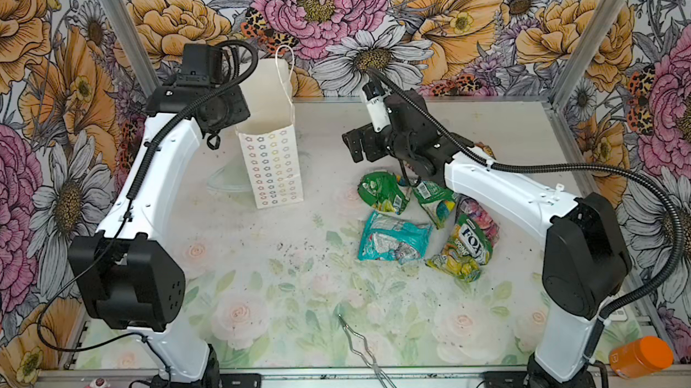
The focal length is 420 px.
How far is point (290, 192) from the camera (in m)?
0.967
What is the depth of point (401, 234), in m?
0.906
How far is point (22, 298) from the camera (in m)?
0.743
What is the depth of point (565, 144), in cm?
116.4
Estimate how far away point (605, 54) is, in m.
1.067
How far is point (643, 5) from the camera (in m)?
0.931
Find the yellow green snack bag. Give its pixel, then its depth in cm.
(473, 236), 85.0 cm
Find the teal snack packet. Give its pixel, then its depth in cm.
(384, 237), 90.3 cm
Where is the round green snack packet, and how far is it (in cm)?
(379, 189), 97.1 cm
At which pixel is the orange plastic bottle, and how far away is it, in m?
(646, 355), 0.705 m
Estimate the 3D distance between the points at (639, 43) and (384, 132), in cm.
64.9
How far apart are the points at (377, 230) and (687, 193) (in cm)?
61.4
